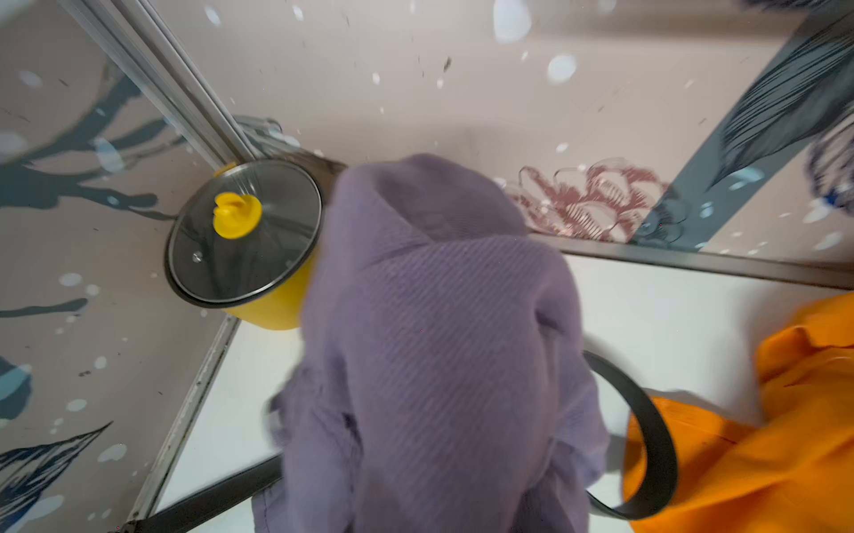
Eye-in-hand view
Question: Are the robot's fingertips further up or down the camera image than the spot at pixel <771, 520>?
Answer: Up.

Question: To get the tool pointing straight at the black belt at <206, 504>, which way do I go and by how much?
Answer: Left: 226 millimetres and down: 262 millimetres.

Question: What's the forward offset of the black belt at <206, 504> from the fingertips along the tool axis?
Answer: 108 millimetres.

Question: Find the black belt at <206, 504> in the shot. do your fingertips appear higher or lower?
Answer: Higher.

